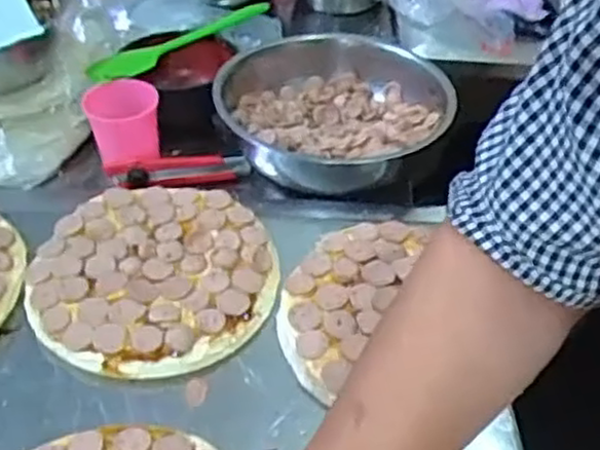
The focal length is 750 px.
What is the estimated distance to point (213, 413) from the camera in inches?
22.00

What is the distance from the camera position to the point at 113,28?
3.191 feet

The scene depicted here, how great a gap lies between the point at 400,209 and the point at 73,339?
355 millimetres

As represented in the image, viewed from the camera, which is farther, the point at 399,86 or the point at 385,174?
the point at 399,86

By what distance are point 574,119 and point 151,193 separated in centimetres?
48.0

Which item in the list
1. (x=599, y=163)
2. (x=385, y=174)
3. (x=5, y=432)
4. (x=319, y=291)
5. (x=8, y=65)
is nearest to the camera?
(x=599, y=163)

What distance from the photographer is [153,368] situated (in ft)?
1.871

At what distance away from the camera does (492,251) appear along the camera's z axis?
35.8 centimetres

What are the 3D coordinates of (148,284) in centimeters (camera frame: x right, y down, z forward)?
(-12.4, 4.8, 61.5)

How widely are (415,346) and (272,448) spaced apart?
8.53 inches

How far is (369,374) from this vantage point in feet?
1.207

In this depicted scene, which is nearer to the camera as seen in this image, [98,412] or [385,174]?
[98,412]

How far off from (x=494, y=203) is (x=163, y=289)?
345mm

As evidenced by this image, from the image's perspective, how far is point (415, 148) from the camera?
775 mm

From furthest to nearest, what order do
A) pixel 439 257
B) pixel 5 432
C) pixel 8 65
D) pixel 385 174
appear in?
pixel 8 65, pixel 385 174, pixel 5 432, pixel 439 257

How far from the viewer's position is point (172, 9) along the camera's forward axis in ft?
3.340

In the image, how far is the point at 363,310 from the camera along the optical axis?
59.9 centimetres

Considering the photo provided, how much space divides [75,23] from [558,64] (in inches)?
31.29

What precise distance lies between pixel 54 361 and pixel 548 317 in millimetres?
390

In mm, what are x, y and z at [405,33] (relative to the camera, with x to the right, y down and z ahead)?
(154, -280, 1089)

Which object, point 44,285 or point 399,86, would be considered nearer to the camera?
point 44,285

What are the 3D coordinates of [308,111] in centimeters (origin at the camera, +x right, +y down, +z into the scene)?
(1.1, -13.7, 90.5)

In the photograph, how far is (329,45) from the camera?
0.934m
